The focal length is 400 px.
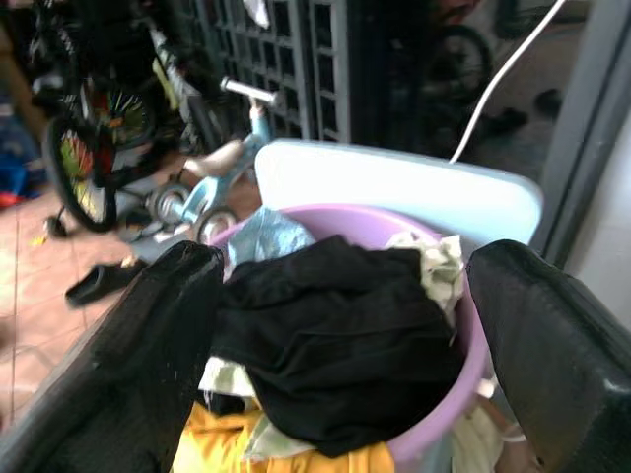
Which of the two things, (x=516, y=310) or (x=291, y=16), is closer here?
(x=516, y=310)

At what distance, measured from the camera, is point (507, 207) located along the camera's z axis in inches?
16.39

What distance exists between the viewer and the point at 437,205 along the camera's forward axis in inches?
18.32

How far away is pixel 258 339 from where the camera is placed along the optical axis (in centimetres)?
34.4

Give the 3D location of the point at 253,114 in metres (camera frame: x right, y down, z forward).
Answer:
(-0.179, -0.342, 1.163)

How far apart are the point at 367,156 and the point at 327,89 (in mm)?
648

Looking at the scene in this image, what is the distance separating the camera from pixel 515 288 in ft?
0.261

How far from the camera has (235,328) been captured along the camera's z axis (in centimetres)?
35.5

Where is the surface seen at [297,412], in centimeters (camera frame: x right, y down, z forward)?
(-1.4, 13.9, 30.6)

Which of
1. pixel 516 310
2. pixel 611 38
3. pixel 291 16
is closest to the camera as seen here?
pixel 516 310

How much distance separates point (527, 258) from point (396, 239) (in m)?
0.396

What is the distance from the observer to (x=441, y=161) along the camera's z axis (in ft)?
1.487

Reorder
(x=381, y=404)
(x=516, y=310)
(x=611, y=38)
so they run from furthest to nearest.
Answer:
(x=611, y=38) → (x=381, y=404) → (x=516, y=310)

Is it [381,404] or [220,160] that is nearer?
[381,404]

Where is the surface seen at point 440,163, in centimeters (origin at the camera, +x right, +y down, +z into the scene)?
(14.1, -7.8, 45.1)

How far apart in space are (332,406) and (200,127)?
1.121 m

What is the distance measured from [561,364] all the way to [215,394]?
0.326m

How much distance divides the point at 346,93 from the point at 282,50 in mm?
212

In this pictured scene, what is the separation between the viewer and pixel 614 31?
52.2cm

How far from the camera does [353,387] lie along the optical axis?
0.316m

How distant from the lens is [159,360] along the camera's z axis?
66 mm

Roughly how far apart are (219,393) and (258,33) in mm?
1006

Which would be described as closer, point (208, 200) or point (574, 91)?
point (574, 91)
